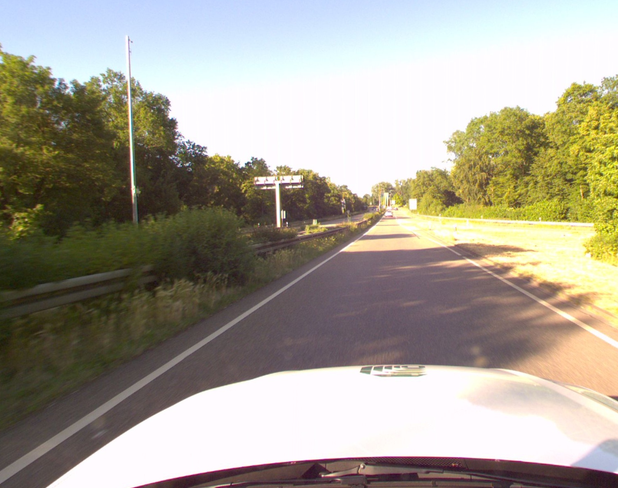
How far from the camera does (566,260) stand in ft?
40.8

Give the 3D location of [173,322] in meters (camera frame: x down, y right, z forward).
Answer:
(1.12, -1.89, 6.48)

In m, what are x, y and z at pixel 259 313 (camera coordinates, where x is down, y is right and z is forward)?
(1.10, -0.72, 6.82)

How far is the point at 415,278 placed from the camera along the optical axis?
9.58m

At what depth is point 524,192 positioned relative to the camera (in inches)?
2558

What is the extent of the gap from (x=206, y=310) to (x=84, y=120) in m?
16.0

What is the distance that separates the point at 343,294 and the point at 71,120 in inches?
655

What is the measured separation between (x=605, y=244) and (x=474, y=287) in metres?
8.72

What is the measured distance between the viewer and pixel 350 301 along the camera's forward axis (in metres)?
7.34

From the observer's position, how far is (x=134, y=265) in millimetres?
6766

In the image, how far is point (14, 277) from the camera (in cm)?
481

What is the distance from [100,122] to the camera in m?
19.6

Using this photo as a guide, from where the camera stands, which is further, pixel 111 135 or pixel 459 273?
pixel 111 135

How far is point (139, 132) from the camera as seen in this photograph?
59877 mm

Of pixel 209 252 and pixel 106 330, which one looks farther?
pixel 209 252

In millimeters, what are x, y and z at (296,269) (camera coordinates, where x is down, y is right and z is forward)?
(734, -236, 12428)

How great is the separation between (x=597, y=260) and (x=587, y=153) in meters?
6.05

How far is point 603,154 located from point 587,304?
11395 millimetres

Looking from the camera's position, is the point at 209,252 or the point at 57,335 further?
the point at 209,252

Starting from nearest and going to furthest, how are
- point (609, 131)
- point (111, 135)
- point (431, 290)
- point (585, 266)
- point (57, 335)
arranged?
1. point (57, 335)
2. point (431, 290)
3. point (585, 266)
4. point (609, 131)
5. point (111, 135)

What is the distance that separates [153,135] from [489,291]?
60.8m

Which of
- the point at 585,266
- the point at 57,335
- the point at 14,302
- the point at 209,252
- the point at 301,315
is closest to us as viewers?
the point at 14,302

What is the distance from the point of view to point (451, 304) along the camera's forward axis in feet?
21.7
